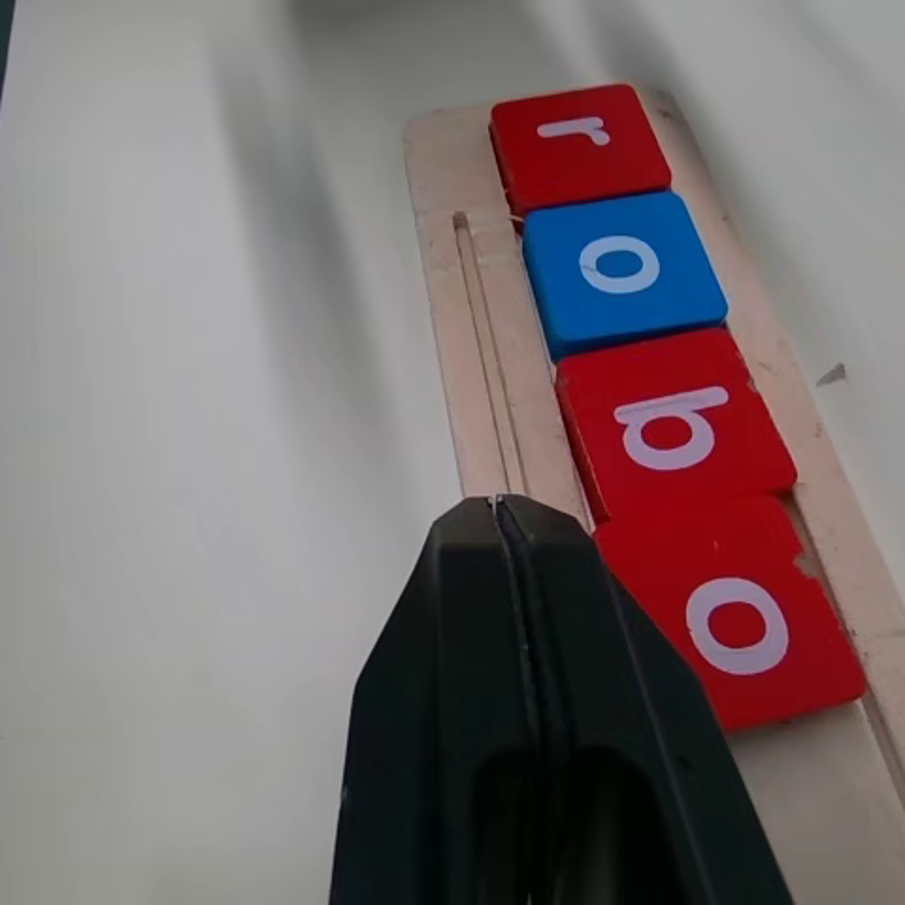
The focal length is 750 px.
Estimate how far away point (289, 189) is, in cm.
16.7
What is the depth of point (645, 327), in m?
0.12
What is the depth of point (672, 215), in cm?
13.5
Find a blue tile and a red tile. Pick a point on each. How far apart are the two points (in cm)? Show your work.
Blue tile: pixel (621, 272), depth: about 13.0 cm
Red tile: pixel (574, 146), depth: about 14.5 cm
Difference across the image: about 2.9 cm
Depth difference = 14.5 - 13.0 = 1.5 cm
Straight-line distance = sqrt(difference across the image^2 + depth difference^2) = sqrt(2.9^2 + 1.5^2) = 3.3 cm
